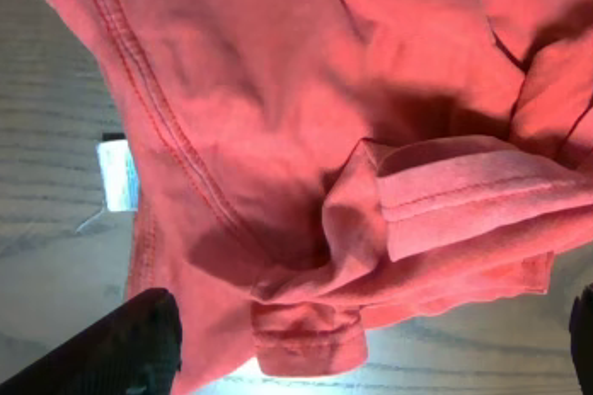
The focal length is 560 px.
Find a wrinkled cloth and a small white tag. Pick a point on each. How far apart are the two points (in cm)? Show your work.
Wrinkled cloth: pixel (409, 125), depth: about 23.3 cm
Small white tag: pixel (113, 152), depth: about 23.3 cm
Offset across the image: about 12.6 cm
Depth offset = 23.3 - 23.3 = 0.0 cm
Straight-line distance = sqrt(offset across the image^2 + depth offset^2) = sqrt(12.6^2 + 0.0^2) = 12.6 cm
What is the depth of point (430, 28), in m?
0.222
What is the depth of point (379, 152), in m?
0.220
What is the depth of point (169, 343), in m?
0.097
